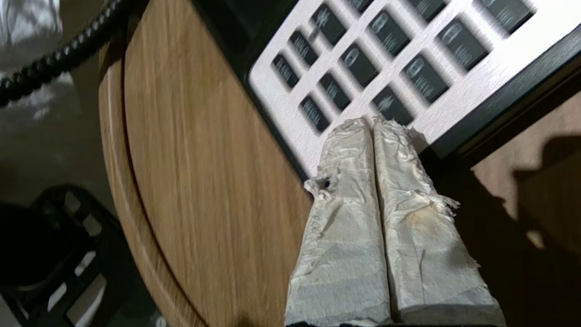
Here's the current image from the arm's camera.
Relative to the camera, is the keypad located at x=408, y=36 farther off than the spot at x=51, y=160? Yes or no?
no
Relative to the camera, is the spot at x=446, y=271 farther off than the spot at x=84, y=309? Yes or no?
no
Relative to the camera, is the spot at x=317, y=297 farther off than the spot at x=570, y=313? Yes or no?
no
